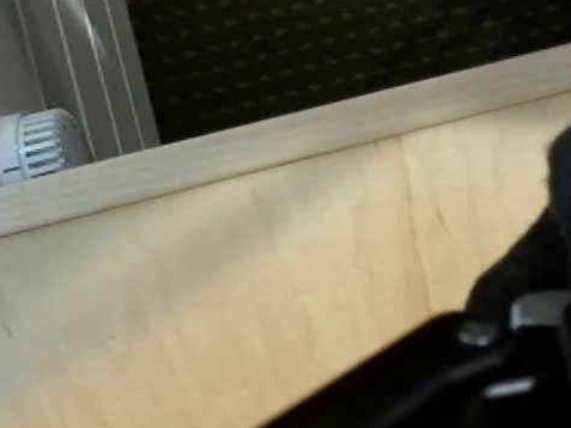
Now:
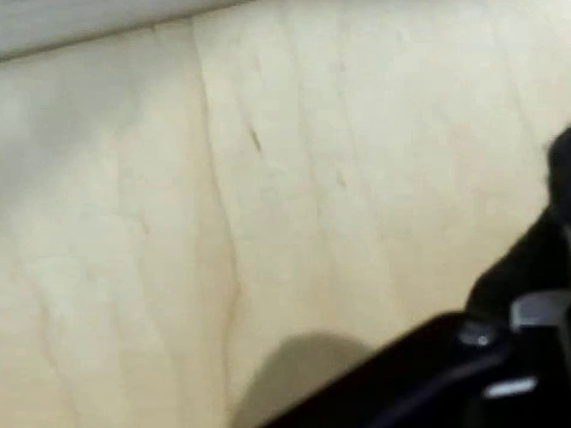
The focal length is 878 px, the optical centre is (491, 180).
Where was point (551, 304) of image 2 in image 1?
on the gripper
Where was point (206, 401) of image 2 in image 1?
hidden
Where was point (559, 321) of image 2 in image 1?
on the gripper
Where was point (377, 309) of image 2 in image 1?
hidden
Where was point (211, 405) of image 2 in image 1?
hidden
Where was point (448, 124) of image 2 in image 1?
hidden
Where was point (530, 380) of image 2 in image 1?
on the gripper
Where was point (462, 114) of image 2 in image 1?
out of view
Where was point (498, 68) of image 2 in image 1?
out of view
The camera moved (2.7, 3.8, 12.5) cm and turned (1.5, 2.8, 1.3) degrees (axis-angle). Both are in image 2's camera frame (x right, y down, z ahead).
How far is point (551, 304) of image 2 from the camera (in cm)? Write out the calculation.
Same point in image 1: it moves with the camera, so can't triangulate
Depth ≈ 14.0 cm
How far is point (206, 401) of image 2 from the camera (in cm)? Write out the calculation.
Same point in image 1: hidden, so can't triangulate
Depth ≈ 24.3 cm
